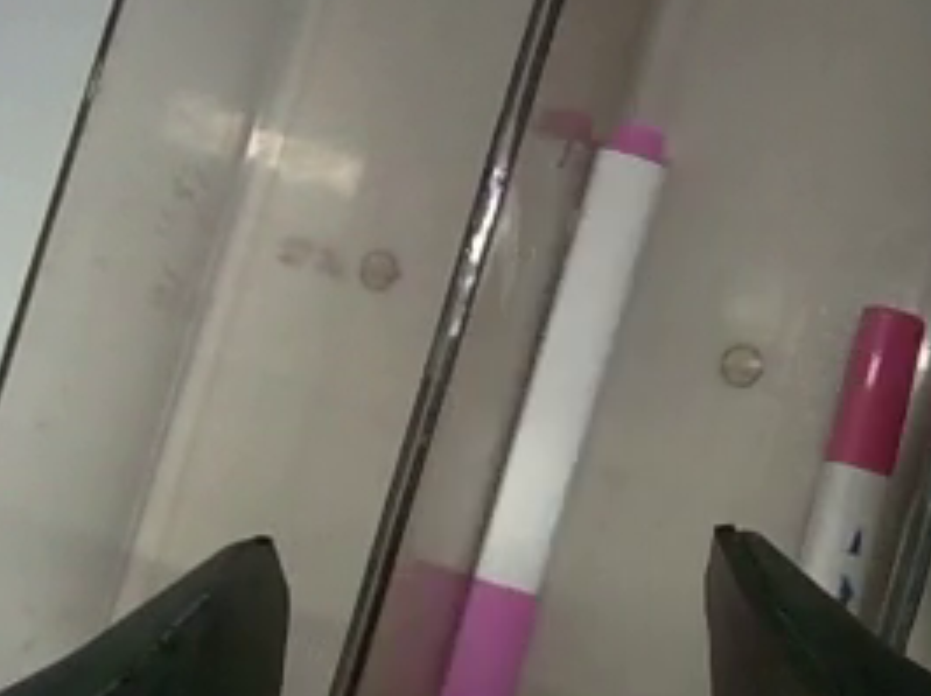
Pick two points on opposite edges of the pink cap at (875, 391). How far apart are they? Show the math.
Physical size ~ 3.1 cm
Opposite edges: (859, 466), (894, 309)
Apparent size = sqrt((894 - 859)**2 + (466 - 309)**2) = 161 px
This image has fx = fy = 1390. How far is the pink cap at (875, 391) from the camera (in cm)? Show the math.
Distance = focal length * physical size / apparent size = 1390 * 3.1 / 161 = 26.8 cm
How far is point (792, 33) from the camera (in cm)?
28.0
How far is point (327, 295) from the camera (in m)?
0.295
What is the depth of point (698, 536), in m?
0.269
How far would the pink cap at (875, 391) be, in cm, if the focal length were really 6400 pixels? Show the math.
Distance = focal length * physical size / apparent size = 6400 * 3.1 / 161 = 123.2 cm
